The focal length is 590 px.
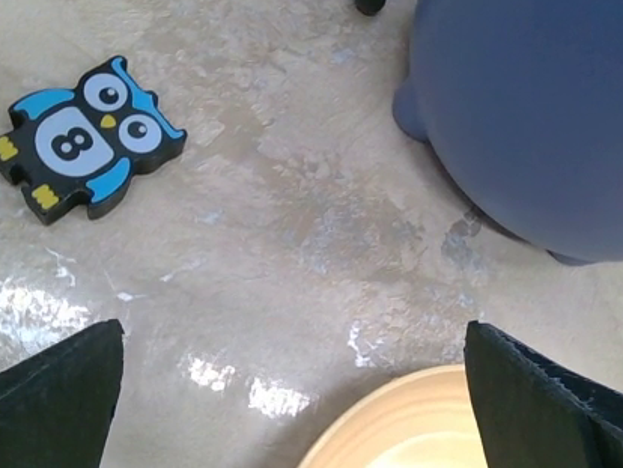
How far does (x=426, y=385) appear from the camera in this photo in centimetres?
25.7

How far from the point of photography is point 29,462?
0.100 meters

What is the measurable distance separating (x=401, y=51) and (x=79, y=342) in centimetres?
26.0

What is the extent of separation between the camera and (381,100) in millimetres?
317

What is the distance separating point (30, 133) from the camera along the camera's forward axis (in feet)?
0.773

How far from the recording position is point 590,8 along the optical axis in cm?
18.3

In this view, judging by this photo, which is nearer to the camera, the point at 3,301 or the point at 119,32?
the point at 3,301

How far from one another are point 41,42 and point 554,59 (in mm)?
217

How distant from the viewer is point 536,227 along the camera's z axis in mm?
273

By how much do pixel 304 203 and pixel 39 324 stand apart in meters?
0.127

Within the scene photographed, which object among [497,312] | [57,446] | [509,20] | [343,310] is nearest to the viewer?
[57,446]

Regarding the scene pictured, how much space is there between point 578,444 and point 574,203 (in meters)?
0.179

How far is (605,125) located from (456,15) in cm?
8.1

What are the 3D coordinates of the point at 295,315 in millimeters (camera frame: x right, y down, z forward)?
(-7, 37, 269)

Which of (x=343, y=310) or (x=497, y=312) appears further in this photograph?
(x=497, y=312)

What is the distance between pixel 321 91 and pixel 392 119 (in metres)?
0.041

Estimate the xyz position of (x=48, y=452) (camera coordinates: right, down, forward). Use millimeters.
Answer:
(-48, 40, 107)

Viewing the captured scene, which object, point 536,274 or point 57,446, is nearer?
point 57,446

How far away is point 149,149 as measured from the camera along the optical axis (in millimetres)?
250

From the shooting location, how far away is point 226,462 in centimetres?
24.3

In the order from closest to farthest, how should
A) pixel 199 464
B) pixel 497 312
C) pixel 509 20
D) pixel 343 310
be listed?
pixel 509 20 → pixel 199 464 → pixel 343 310 → pixel 497 312

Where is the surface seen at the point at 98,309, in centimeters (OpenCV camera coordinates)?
(-8.8, 3.1, 24.3)

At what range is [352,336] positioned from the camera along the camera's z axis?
0.276 m
